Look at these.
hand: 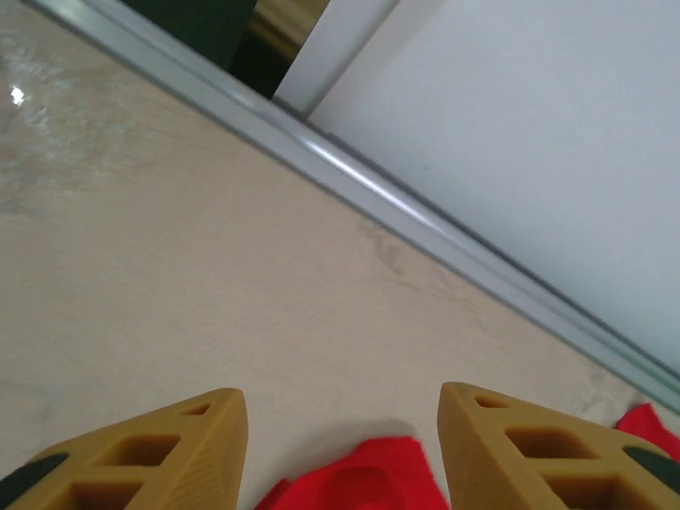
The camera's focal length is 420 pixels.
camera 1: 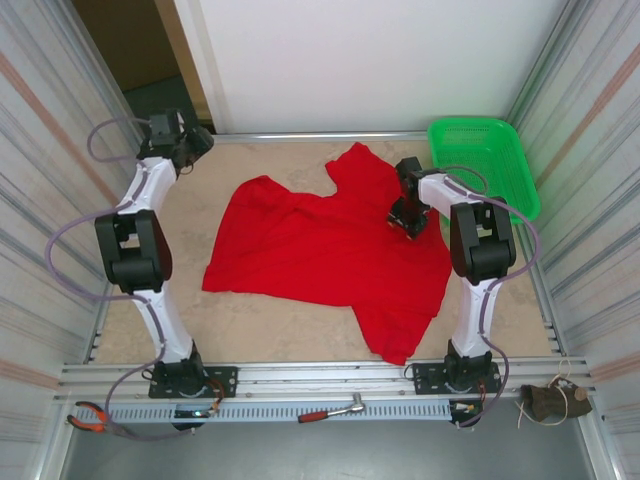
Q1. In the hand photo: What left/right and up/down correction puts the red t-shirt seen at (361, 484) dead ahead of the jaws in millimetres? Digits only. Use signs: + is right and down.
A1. 14, 167

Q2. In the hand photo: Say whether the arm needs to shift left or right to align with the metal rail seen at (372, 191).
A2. right

